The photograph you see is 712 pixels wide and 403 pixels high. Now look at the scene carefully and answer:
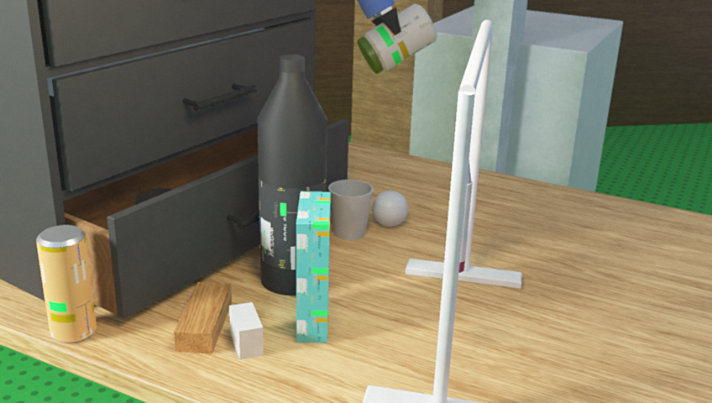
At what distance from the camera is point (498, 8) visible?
2.148 metres

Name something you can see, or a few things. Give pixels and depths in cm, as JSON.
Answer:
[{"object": "block", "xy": [246, 331], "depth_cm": 91.6}, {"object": "can", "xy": [66, 283], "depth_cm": 91.2}]

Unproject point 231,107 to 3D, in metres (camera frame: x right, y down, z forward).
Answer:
(-0.179, -0.136, 1.146)

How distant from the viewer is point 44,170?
93.4 cm

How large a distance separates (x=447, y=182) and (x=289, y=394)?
2.187 feet

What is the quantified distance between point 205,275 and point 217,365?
21.4 cm

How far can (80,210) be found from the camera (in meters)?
1.109

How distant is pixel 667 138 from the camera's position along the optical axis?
162.33 inches

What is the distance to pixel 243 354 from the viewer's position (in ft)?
3.040

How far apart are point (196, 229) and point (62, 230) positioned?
0.178 meters

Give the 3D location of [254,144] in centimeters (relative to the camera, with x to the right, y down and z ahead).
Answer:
(-17.6, -9.9, 139.0)

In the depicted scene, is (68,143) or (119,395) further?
(119,395)

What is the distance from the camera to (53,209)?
3.120 feet

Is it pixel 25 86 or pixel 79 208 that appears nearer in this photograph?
pixel 25 86

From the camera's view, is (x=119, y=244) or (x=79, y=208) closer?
(x=119, y=244)

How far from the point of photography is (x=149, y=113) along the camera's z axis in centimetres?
102.1

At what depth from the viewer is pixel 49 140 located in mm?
920

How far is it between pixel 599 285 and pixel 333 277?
0.371 meters
